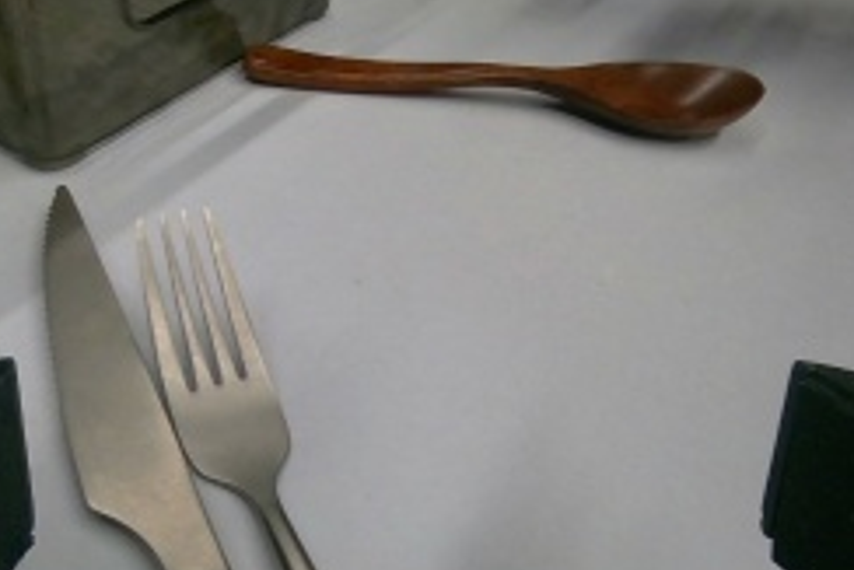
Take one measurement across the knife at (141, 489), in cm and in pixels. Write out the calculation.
Real span ≈ 2.0 cm
Edge pixels: (94, 510), (187, 469)
Apparent span = √((187 − 94)² + (510 − 469)²) = 102 px
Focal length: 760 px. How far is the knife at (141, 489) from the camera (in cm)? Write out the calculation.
Distance from the camera = focal length × real span / apparent span = 760 × 2.0 / 102 = 14.9 cm
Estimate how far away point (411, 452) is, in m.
0.171
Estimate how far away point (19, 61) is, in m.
0.196
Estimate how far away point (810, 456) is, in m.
0.078
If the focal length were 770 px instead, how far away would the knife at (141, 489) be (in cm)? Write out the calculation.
Distance from the camera = focal length × real span / apparent span = 770 × 2.0 / 102 = 15.1 cm
